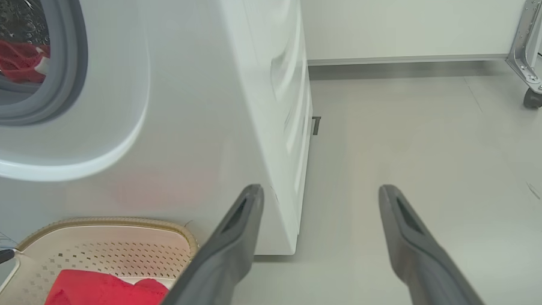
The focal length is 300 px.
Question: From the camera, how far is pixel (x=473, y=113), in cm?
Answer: ~71.9 cm

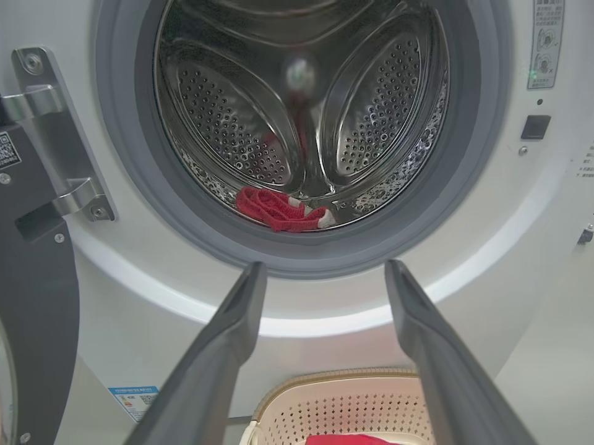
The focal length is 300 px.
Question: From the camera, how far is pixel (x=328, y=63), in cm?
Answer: ~49.0 cm

